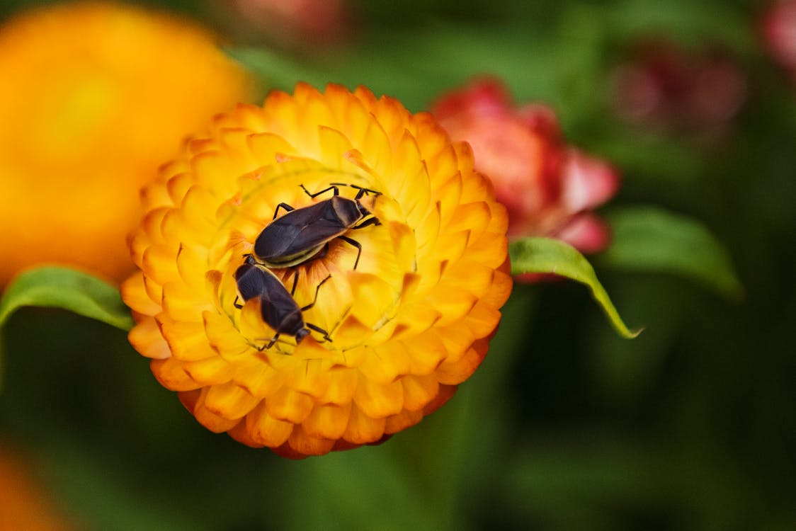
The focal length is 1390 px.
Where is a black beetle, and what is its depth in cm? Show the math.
Pixel: (311, 229)
Endpoints: (254, 254), (378, 193)
Span in pixels = √((378 − 254)² + (254 − 193)²) = 138 px
True span ≈ 1.5 cm
Depth = focal length × true span / span in pixels = 1390 × 1.5 / 138 = 15.1 cm
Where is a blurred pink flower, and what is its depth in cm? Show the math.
Pixel: (531, 165)
Endpoints: (451, 91), (607, 241)
Span in pixels = √((607 − 451)² + (241 − 91)²) = 216 px
True span ≈ 2.7 cm
Depth = focal length × true span / span in pixels = 1390 × 2.7 / 216 = 17.4 cm
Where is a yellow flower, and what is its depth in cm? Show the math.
Pixel: (360, 311)
Endpoints: (138, 349), (491, 199)
Span in pixels = √((491 − 138)² + (349 − 199)²) = 384 px
True span ≈ 4.0 cm
Depth = focal length × true span / span in pixels = 1390 × 4.0 / 384 = 14.5 cm
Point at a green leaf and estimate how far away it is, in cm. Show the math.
Pixel: (668, 248)
Endpoints: (607, 219), (742, 286)
Span in pixels = √((742 − 607)² + (286 − 219)²) = 151 px
True span ≈ 1.9 cm
Depth = focal length × true span / span in pixels = 1390 × 1.9 / 151 = 17.5 cm
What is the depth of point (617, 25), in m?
0.221
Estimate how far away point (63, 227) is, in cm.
22.8
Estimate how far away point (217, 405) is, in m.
0.142
